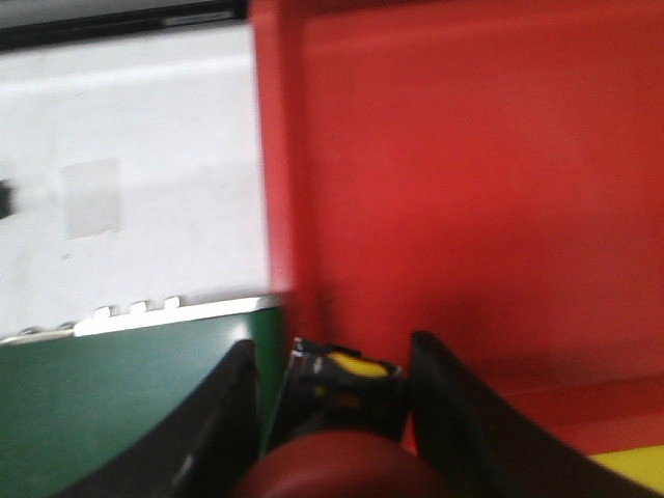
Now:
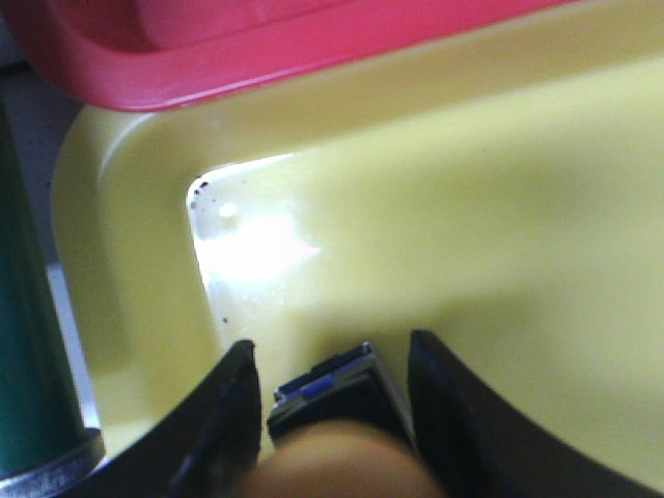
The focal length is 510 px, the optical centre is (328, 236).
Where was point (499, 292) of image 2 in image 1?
out of view
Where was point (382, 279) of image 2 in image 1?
out of view
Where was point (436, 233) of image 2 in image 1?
out of view
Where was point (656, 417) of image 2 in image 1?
out of view
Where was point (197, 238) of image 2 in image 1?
out of view
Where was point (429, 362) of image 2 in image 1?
on the gripper
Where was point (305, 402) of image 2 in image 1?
moved
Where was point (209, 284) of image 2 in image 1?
out of view
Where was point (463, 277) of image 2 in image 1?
out of view
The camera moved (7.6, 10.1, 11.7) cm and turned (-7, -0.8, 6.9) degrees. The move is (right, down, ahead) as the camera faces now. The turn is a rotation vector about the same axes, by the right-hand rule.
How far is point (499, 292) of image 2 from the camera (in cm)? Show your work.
Match in image 1: out of view, so can't triangulate
Depth: about 15.3 cm
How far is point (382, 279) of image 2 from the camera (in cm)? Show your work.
Match in image 1: out of view, so can't triangulate
Depth: about 15.4 cm
